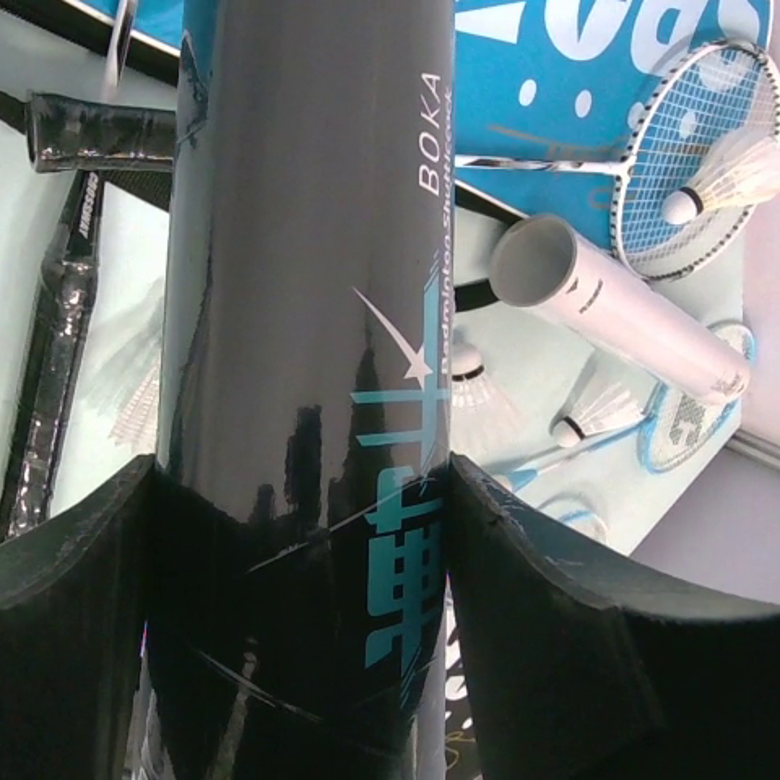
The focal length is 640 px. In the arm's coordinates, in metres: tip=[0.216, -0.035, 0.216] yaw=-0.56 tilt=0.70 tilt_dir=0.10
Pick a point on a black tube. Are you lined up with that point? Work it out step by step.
Black tube: at (296, 649)
Spot straight below the gripper: (306, 470)
Gap right in the picture ≈ -0.026 m
Gap up in the picture ≈ -0.007 m
Picture right, in the arm's axes = (cos(yaw), sin(yaw)) = (cos(-0.56), sin(-0.56)) = (0.847, -0.531)
Picture up, in the arm's axes = (-sin(yaw), cos(yaw)) = (0.531, 0.847)
Move = gap right × picture right + gap up × picture up = -0.026 × (0.847, -0.531) + (-0.007) × (0.531, 0.847) = (-0.026, 0.008) m
Target = tip + move = (0.216, -0.035) + (-0.026, 0.008) = (0.190, -0.027) m
Length of the move = √((-0.026)² + 0.008²) = 0.027 m
Lined up (within 0.02 m)? 0.027 ≥ 0.02, so no
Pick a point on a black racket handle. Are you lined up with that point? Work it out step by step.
Black racket handle: at (75, 134)
Spot straight below the gripper: (306, 470)
Gap right in the picture ≈ 0.002 m
Gap up in the picture ≈ 0.064 m
Picture right, in the arm's axes = (cos(yaw), sin(yaw)) = (cos(-0.56), sin(-0.56)) = (0.847, -0.531)
Picture up, in the arm's axes = (-sin(yaw), cos(yaw)) = (0.531, 0.847)
Move = gap right × picture right + gap up × picture up = 0.002 × (0.847, -0.531) + 0.064 × (0.531, 0.847) = (0.036, 0.053) m
Target = tip + move = (0.216, -0.035) + (0.036, 0.053) = (0.252, 0.018) m
Length of the move = √(0.036² + 0.053²) = 0.064 m
Lined up (within 0.02 m)? 0.064 ≥ 0.02, so no
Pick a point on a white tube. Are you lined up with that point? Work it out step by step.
White tube: at (548, 272)
Spot straight below the gripper: (306, 470)
Gap right in the picture ≈ 0.294 m
Gap up in the picture ≈ -0.038 m, ignoring height (the point only appears above the landing spot because of the viewpoint)
Picture right, in the arm's axes = (cos(yaw), sin(yaw)) = (cos(-0.56), sin(-0.56)) = (0.847, -0.531)
Picture up, in the arm's axes = (-sin(yaw), cos(yaw)) = (0.531, 0.847)
Move = gap right × picture right + gap up × picture up = 0.294 × (0.847, -0.531) + (-0.038) × (0.531, 0.847) = (0.229, -0.188) m
Target = tip + move = (0.216, -0.035) + (0.229, -0.188) = (0.445, -0.223) m
Length of the move = √(0.229² + (-0.188)²) = 0.296 m
Lined up (within 0.02 m)? 0.296 ≥ 0.02, so no
